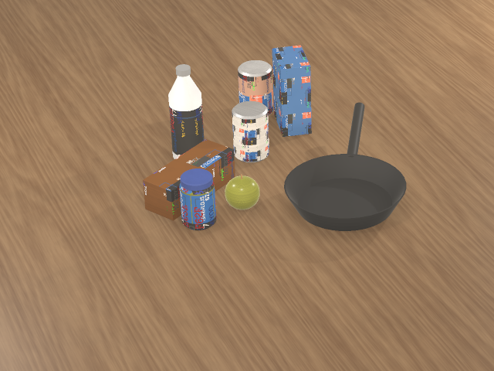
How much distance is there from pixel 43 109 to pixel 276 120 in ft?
1.73

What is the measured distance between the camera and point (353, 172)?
2.99m

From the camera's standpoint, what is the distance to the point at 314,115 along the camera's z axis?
322.7 centimetres

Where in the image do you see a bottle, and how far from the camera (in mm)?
(185, 112), 3012 mm

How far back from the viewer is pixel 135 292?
2689 mm

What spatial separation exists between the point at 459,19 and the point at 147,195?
1092 millimetres

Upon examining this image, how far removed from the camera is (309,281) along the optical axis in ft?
8.85

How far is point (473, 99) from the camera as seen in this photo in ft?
10.70

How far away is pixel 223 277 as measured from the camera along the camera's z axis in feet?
8.92

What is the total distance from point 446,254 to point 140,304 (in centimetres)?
57.9

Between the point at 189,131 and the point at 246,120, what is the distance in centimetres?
12.3

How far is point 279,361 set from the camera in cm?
250.3

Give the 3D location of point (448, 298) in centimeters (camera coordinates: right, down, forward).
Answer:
(36.0, 20.2, 263.6)

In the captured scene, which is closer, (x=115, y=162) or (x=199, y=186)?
(x=199, y=186)

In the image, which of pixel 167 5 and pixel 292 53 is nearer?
pixel 292 53

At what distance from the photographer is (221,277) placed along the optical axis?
2718 millimetres

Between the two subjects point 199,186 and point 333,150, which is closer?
point 199,186

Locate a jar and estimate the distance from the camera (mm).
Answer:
(197, 199), 2813 mm

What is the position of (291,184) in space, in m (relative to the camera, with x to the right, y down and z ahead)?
(0.088, -0.002, 2.926)
